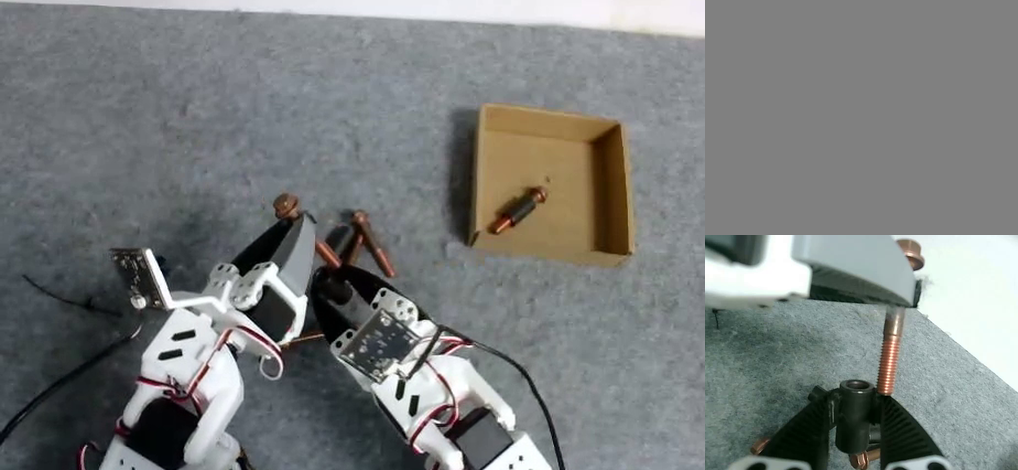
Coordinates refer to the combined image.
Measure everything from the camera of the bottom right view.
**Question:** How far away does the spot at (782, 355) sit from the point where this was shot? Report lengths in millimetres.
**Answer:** Estimated at 260 mm.

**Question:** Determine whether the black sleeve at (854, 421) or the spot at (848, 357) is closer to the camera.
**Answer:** It's the black sleeve at (854, 421).

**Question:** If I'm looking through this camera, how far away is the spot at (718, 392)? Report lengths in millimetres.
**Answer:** Approximately 201 mm.

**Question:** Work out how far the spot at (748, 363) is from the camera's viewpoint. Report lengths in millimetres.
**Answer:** The camera is 235 mm from the spot at (748, 363).

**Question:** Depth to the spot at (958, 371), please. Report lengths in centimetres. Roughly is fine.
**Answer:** Roughly 38 cm from the viewpoint.

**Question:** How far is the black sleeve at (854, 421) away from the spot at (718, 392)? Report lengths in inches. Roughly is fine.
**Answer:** 6 in or so.

